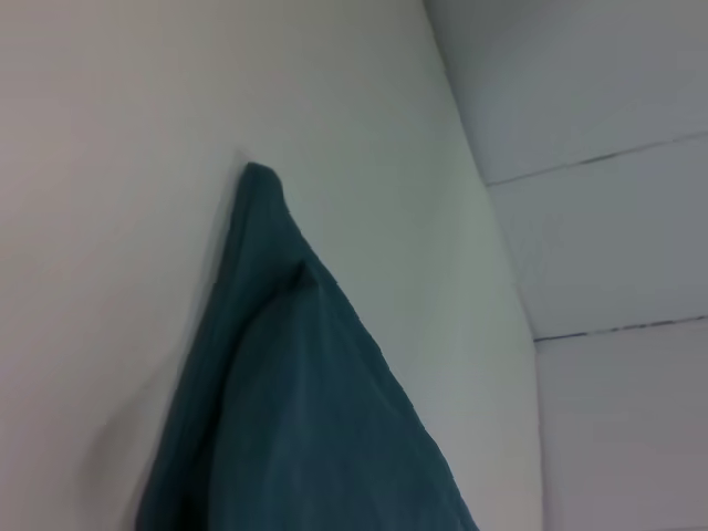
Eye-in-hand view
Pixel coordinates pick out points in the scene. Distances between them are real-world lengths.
**The spot at 217,426 from the spot at 32,38, distance? Reply in plain English.**
16.0 centimeters

**Is the spot at 217,426 more in the foreground than the spot at 547,408? Answer yes or no.**
yes

**Could you estimate how far the spot at 32,38 is from the camera? Reply in plain English.**
23.3 centimeters, roughly.

**What's the range from the camera to the spot at 144,345? Reply in plain English.**
That's 25.5 centimeters.

**Tell me how far into the scene the spot at 152,435 sits, measured from the camera. Reply in plain English.**
I'd say 25.0 centimeters.

**Which of the two, the spot at 664,451 or the spot at 172,377, is further from the camera? Reply in plain English.**
the spot at 664,451

